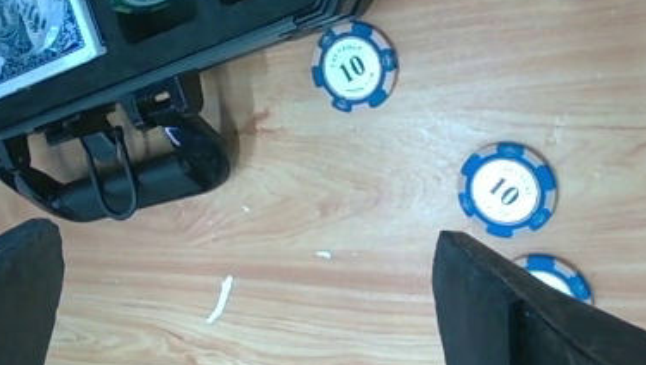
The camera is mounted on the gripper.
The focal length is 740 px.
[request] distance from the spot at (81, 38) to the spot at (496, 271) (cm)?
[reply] About 25.6 cm, straight-line.
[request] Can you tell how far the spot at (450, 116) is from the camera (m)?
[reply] Close to 0.315 m.
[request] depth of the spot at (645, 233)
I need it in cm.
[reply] 29.3 cm or so.
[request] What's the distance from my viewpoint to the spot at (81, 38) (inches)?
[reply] Close to 12.5 in.
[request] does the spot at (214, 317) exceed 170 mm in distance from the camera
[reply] Yes.
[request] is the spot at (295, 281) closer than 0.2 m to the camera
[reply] No.
